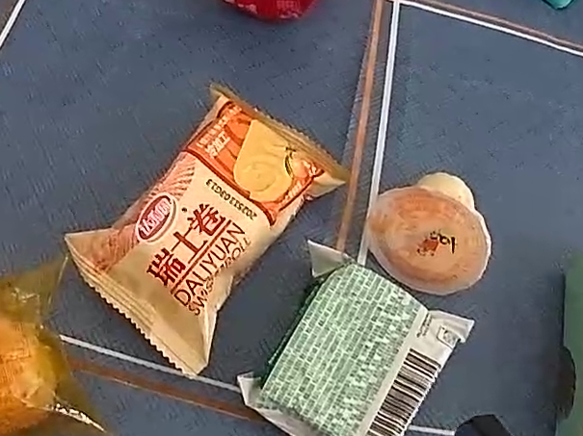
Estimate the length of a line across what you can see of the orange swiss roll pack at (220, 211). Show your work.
Physical size ≈ 9.6 cm
Edges: (123, 316), (296, 130)
Size in the image = √((296 - 123)² + (316 - 130)²) = 254 px
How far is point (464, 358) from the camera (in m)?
0.208
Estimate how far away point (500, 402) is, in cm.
20.0
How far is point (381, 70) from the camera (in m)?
0.267
